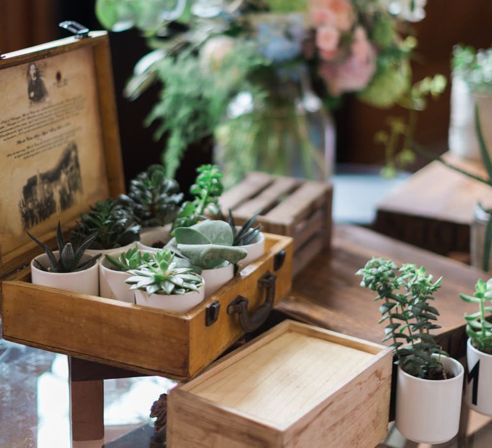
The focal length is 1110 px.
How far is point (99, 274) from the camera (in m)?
1.045
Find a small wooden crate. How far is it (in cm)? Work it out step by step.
Location: (286, 393)
Endpoints: (169, 413), (390, 378)
Apparent size = √((390 - 169)² + (413 - 378)²) = 224 px
Real size ≈ 19.7 cm
Depth = focal length × real size / apparent size = 1110 × 19.7 / 224 = 97.6 cm
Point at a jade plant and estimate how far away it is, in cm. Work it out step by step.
Location: (407, 314)
Endpoints: (384, 259), (431, 378)
Apparent size = √((431 - 384)² + (378 - 259)²) = 128 px
Real size ≈ 11.9 cm
Depth = focal length × real size / apparent size = 1110 × 11.9 / 128 = 103.2 cm
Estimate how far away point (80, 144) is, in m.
1.218
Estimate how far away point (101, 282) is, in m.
1.043
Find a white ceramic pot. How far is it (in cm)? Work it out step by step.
Location: (430, 405)
Endpoints: (412, 440), (453, 359)
Apparent size = √((453 - 412)² + (440 - 359)²) = 91 px
Real size ≈ 8.3 cm
Depth = focal length × real size / apparent size = 1110 × 8.3 / 91 = 101.2 cm
